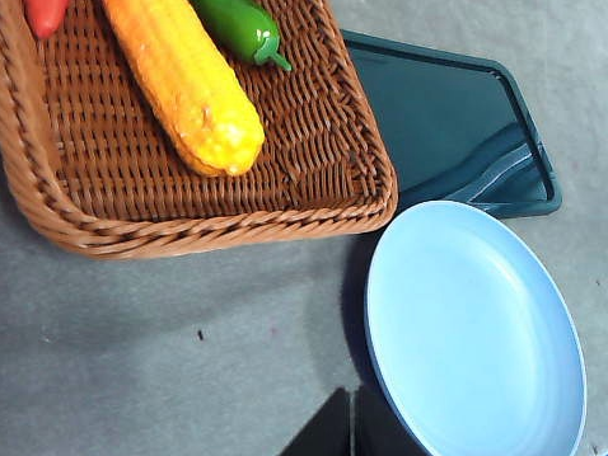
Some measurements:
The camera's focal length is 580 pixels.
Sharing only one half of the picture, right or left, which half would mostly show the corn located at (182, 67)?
left

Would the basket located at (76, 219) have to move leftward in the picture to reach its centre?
no

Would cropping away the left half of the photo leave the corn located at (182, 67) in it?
no

